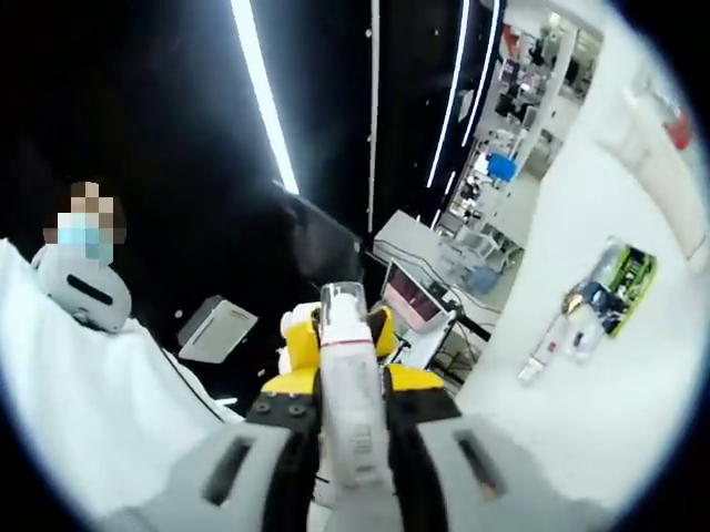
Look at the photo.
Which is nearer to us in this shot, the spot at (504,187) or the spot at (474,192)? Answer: The spot at (504,187)
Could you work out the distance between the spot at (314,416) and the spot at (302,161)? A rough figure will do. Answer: 9 feet
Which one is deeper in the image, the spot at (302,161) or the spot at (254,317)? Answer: The spot at (254,317)
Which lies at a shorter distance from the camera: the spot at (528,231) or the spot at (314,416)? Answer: The spot at (314,416)
